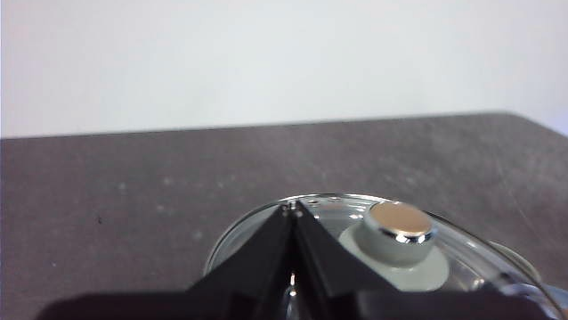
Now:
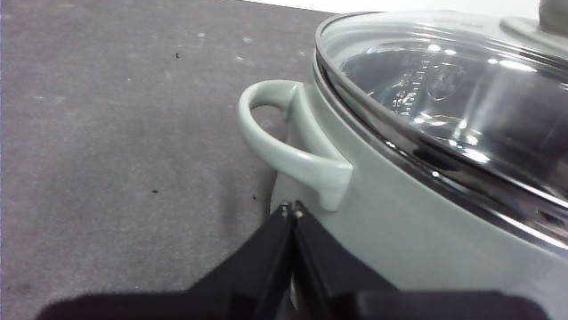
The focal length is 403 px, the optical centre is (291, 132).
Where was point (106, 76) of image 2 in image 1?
[31, 265]
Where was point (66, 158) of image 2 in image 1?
out of view
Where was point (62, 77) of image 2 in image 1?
out of view
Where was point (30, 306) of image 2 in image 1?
out of view
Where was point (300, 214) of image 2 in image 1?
on the gripper
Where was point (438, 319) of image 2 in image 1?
on the gripper
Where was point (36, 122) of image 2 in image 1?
out of view
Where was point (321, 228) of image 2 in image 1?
on the gripper
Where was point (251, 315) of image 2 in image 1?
on the gripper
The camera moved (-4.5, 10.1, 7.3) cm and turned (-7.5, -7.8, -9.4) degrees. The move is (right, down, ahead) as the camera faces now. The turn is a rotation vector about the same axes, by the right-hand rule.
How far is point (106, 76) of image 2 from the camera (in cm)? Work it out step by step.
In image 1: (31, 265)
Lens distortion: small
Corrected for the turn = (31, 265) rotated by (7.5, 7.8, 9.4) degrees = (96, 166)
Shift in y = 166 - 76 = 90 px
Pixels from centre = 166 - 132 = 34 px
Depth = (focal length × move down - pixels from centre × move ahead) / shift = (403 × 10.1 - 34 × 7.3) / 90 = (4070.3 - 248.2) / 90 = 3822.1 / 90 = 42.5 cm
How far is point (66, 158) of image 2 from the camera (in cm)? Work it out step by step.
In image 1: out of view, so can't triangulate
Estimated depth ≈ 31.0 cm
